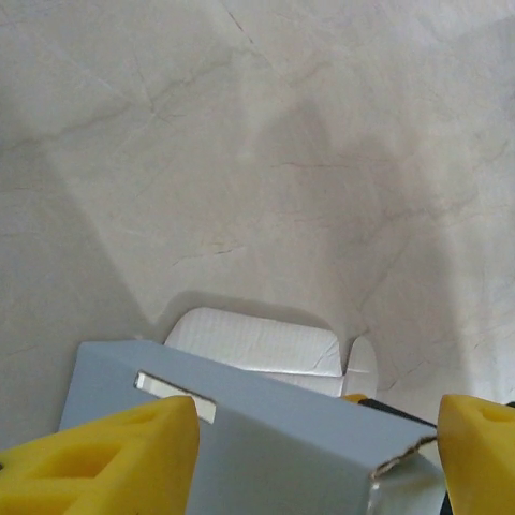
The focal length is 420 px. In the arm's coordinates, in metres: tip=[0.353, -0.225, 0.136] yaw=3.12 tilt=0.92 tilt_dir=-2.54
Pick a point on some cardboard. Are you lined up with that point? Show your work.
Cardboard: at (284, 450)
Spot straight below the gripper: (232, 390)
Gap right in the image ≈ -0.002 m
Gap up in the image ≈ -0.009 m
Image right, in the arm's axes = (cos(yaw), sin(yaw)) = (cos(3.12), sin(3.12)) = (-1.000, 0.022)
Image up, in the arm's axes = (-sin(yaw), cos(yaw)) = (-0.022, -1.000)
Move = gap right × image right + gap up × image up = -0.002 × (-1.000, 0.022) + (-0.009) × (-0.022, -1.000) = (0.002, 0.009) m
Goal = tip + move = (0.353, -0.225) + (0.002, 0.009) = (0.355, -0.216) m
Length of the move = √(0.002² + 0.009²) = 0.009 m
Lined up (within 0.02 m)? 0.009 < 0.02, so yes
